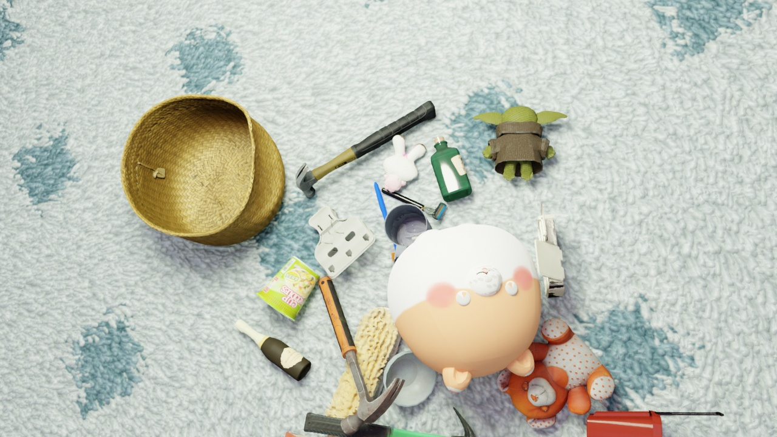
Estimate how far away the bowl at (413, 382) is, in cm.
106.1
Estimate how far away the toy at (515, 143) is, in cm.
110.4
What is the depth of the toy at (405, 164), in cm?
116.9
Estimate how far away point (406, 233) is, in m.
1.057
